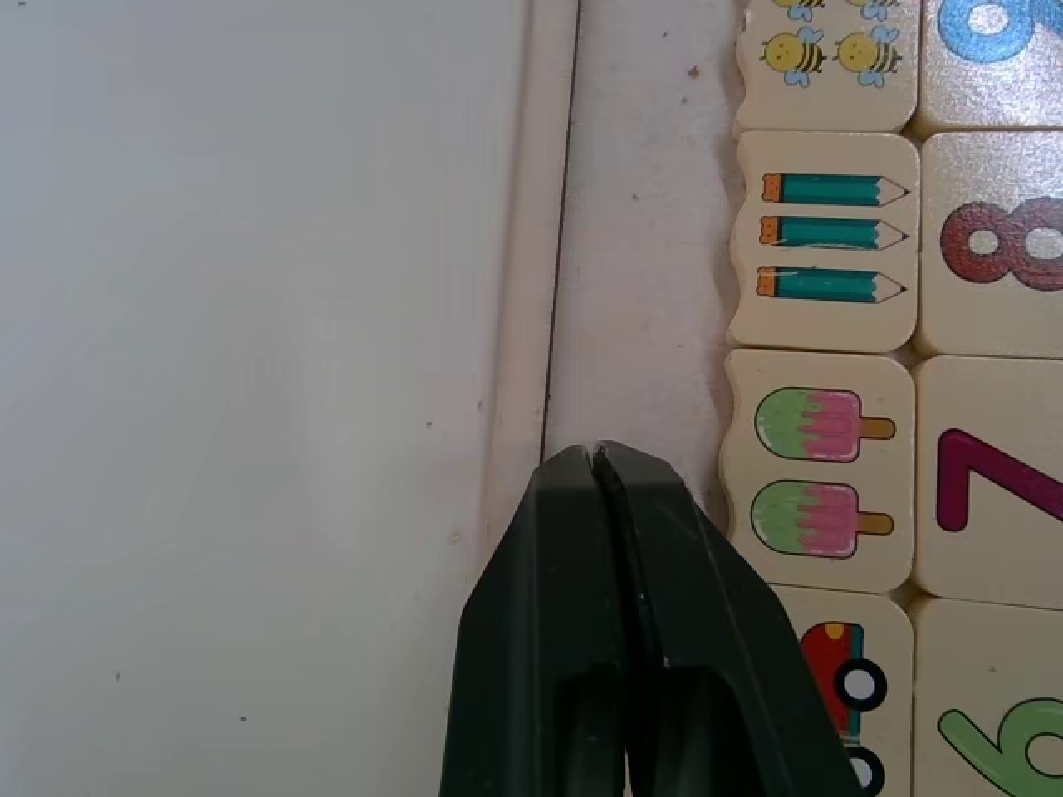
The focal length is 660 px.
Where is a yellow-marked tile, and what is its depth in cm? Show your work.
Position in the image: (824, 239)
Edges: (731, 240), (917, 244)
Size in the image = √((917 - 731)² + (244 - 240)²) = 186 px
True size ≈ 2.8 cm
Depth = focal length × true size / size in the image = 660 × 2.8 / 186 = 9.9 cm
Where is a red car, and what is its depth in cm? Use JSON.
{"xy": [851, 679], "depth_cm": 9.2}
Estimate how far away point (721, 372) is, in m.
0.103
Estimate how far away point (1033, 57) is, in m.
0.100
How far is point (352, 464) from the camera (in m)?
0.111
